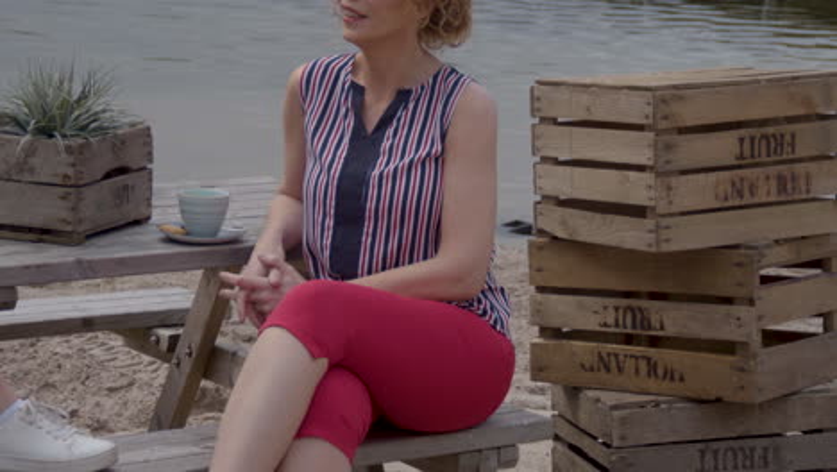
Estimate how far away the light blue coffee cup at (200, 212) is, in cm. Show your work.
Edges: (178, 205), (229, 205)
Real size ~ 12.4 cm
Size in the image = 229 - 178 = 51 px
Focal length ~ 1570 px
Depth = focal length * real size / size in the image = 1570 * 12.4 / 51 = 381.7 cm
